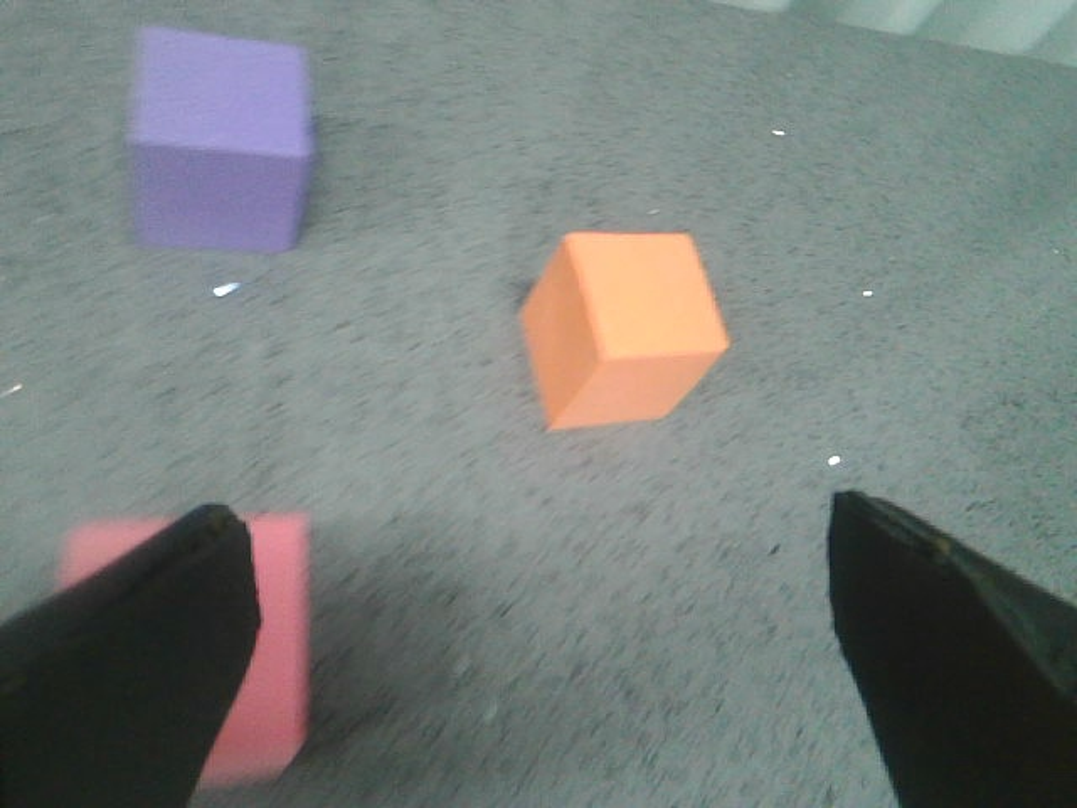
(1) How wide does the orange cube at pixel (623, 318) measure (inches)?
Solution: About 3.5in.
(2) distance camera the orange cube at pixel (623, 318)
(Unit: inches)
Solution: About 12.7in.
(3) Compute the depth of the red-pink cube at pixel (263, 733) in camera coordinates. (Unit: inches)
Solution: About 8.3in.
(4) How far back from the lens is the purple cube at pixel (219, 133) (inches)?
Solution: About 11.9in.
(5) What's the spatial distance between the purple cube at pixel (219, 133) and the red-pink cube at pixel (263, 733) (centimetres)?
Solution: About 20.5cm.
